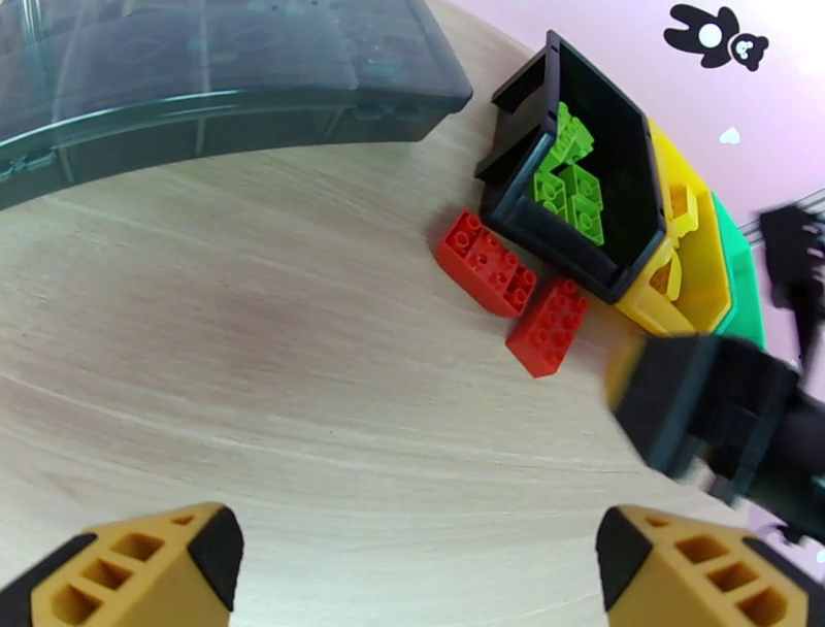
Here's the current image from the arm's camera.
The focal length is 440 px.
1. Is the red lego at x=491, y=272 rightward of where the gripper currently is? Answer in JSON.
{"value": true}
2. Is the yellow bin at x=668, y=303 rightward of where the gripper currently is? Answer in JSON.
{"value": true}
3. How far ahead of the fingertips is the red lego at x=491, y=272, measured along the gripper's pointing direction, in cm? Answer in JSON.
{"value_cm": 17.4}
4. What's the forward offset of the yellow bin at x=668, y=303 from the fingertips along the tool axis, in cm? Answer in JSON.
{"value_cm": 21.0}
